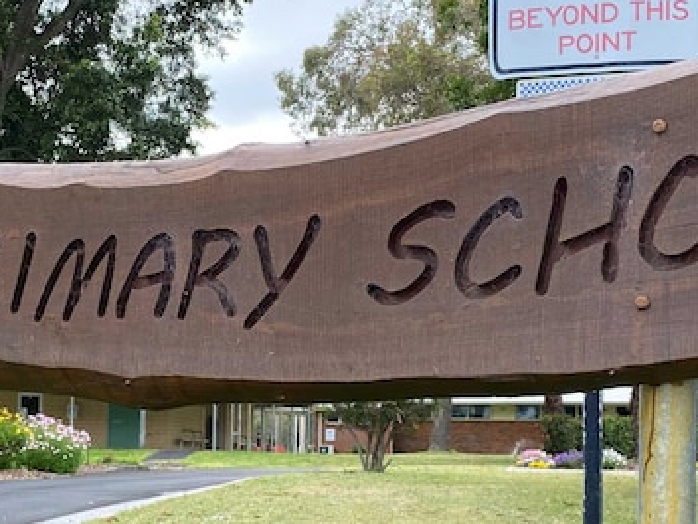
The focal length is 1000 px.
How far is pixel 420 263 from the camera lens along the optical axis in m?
1.70

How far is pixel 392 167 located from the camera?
68.1 inches

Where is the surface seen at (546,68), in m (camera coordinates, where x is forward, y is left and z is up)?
(3.18, -0.60, 0.58)

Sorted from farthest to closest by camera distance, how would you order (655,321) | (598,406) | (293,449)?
1. (293,449)
2. (598,406)
3. (655,321)

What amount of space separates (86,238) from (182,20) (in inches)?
644

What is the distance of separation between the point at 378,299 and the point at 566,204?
0.34 m

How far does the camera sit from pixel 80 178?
201 centimetres

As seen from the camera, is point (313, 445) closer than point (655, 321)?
No

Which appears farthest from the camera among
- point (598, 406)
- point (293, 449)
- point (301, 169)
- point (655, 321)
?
point (293, 449)

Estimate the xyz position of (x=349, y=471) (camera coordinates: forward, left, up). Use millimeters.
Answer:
(15142, 10, -3209)

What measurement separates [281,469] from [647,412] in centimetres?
1618

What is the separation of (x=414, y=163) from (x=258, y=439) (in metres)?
35.9

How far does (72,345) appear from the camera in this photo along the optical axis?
6.35 ft

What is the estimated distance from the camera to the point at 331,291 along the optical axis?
1.74 meters

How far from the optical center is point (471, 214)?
1.66 meters

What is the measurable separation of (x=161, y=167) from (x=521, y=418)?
30.2 metres

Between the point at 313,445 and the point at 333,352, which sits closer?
the point at 333,352

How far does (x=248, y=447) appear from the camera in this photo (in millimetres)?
34574

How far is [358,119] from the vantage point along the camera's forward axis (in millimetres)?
25215

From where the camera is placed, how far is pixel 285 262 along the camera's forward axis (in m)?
1.79

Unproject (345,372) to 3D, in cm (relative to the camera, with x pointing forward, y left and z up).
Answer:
(171, 1, -19)

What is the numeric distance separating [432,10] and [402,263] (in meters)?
23.0

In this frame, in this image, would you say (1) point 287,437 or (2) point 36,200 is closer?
(2) point 36,200
